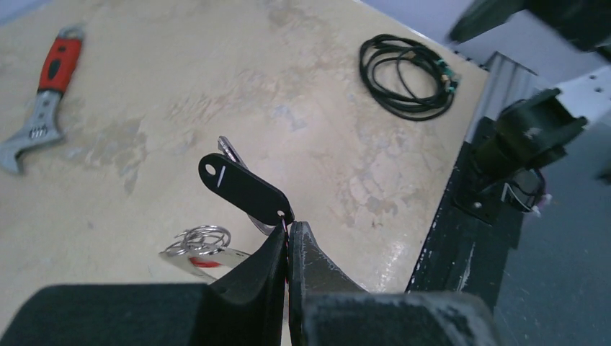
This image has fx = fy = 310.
Query: Tell me: the surface at column 318, row 170 or the surface at column 412, row 39, which is nearer the camera?
A) the surface at column 318, row 170 B) the surface at column 412, row 39
Result: A)
Query: What's the z-distance of the surface at column 70, row 121 from the camera?
A) 41.5 centimeters B) 27.1 centimeters C) 17.7 centimeters D) 11.5 centimeters
Result: A)
Query: Tell me the distance from the camera to the surface at column 519, row 29.
A) 37.4 centimeters B) 60.0 centimeters C) 96.2 centimeters
Result: B)
